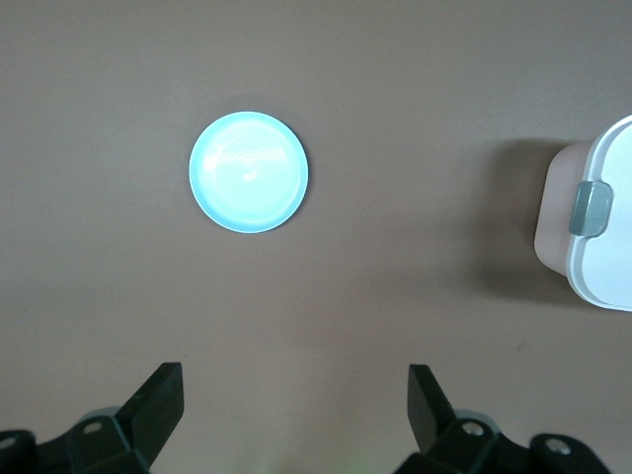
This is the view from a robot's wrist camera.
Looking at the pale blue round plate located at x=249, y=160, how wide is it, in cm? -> 18.4
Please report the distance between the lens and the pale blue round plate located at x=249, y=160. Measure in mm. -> 597
